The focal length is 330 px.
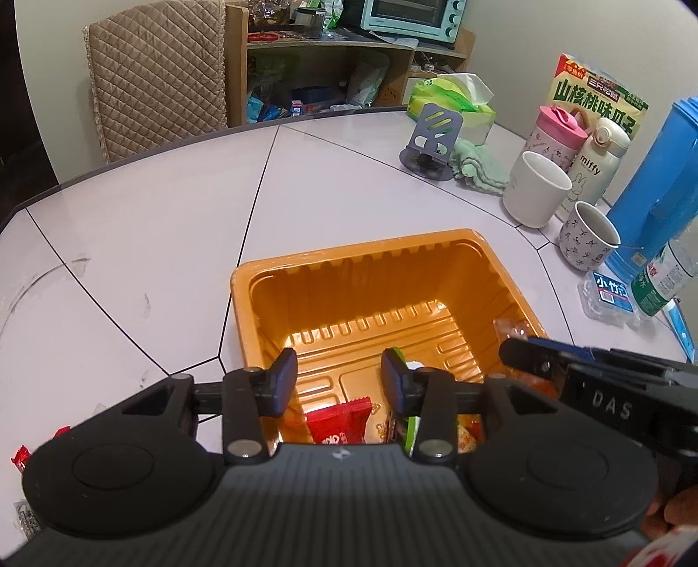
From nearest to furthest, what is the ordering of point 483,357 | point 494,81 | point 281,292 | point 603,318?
1. point 281,292
2. point 483,357
3. point 603,318
4. point 494,81

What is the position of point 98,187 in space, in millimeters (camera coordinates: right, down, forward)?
(-334, -121, 345)

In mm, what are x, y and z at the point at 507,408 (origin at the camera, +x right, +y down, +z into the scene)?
(43, 34, 71)

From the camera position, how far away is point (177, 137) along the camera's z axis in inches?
35.09

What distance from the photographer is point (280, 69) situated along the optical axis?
3.603ft

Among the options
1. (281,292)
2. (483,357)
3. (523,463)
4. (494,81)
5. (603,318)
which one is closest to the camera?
(523,463)

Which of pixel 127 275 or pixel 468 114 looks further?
pixel 468 114

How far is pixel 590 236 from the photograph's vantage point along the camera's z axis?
0.321 m

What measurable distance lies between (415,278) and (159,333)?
0.226 meters

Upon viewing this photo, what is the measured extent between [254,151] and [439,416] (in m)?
0.433

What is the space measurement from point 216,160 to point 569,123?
52.6 centimetres

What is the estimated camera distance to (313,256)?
230mm

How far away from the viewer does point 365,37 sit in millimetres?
865

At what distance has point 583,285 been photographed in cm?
33.8

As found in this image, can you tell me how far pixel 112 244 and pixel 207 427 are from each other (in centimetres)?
22.9

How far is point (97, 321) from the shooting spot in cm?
23.8

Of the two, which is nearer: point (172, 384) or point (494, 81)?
point (172, 384)

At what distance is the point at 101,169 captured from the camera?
14.55 inches

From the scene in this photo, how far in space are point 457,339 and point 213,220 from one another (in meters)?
0.277

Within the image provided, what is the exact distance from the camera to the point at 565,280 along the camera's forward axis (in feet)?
1.169

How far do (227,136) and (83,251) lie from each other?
27.3 centimetres

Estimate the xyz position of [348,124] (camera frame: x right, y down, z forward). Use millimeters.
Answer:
(13, -258, 513)

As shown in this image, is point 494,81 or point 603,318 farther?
point 494,81
